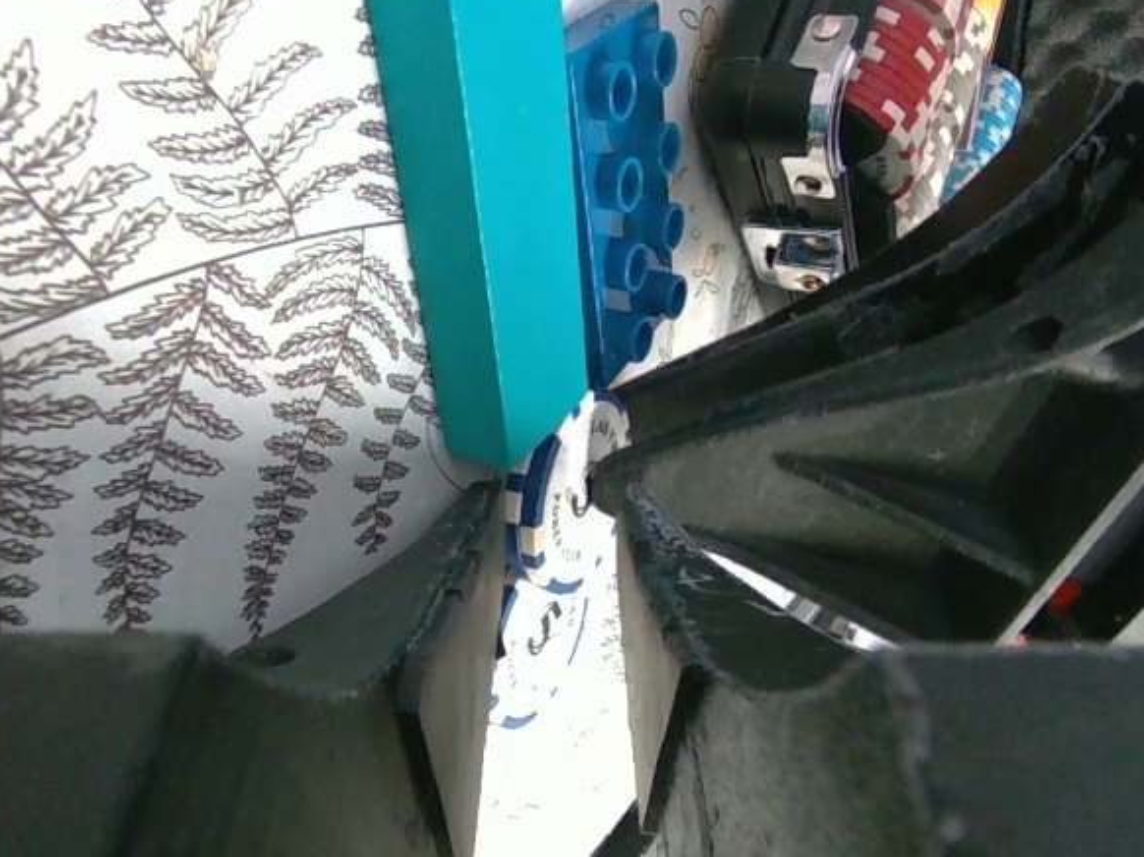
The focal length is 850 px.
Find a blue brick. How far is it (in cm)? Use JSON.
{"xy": [622, 52], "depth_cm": 14.5}
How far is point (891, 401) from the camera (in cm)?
14.0
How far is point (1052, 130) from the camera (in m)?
0.158
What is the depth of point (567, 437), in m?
0.149
